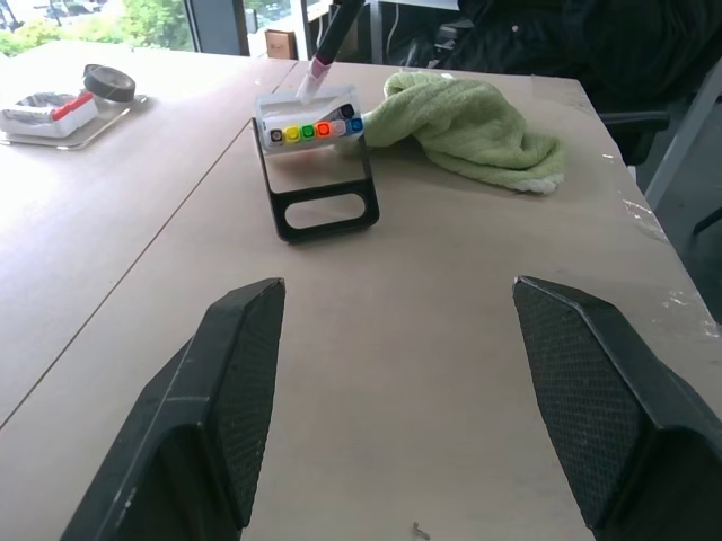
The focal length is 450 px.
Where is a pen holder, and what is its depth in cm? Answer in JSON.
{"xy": [289, 124], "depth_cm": 29.0}
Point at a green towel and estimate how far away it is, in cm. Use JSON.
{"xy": [469, 130], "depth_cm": 37.6}
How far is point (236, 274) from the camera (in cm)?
29.5
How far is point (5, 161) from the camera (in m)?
0.395
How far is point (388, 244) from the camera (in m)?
0.321
